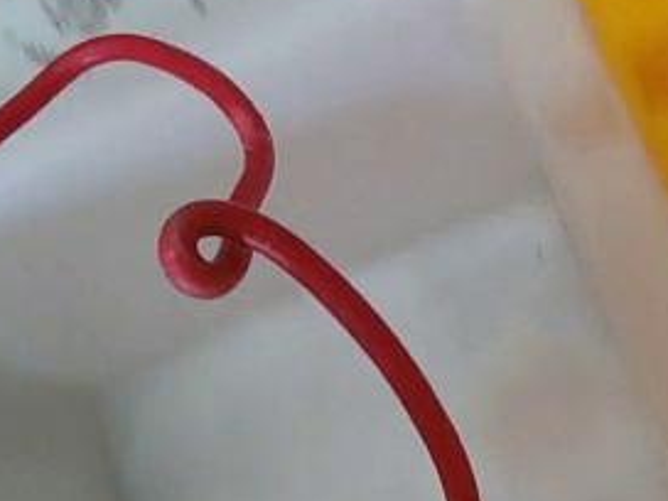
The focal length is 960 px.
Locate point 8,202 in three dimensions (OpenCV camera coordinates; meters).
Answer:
(-0.043, -0.006, 0.134)

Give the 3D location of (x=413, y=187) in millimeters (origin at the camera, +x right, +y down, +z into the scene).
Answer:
(14, -11, 165)

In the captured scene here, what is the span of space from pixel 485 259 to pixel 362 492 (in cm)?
4.8

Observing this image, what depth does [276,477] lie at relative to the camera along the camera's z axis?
18.2 cm

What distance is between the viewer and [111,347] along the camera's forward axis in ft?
0.606

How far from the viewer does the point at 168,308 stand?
0.179 m

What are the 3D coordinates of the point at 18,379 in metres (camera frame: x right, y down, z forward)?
(-0.054, 0.022, 0.173)

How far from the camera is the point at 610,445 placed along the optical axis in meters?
0.160

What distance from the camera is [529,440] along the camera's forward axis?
0.165 meters

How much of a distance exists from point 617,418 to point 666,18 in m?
0.085

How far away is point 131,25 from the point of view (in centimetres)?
22.2

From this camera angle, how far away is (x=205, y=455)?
18.9cm

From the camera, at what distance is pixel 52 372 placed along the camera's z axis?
182mm

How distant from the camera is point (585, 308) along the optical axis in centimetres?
16.7
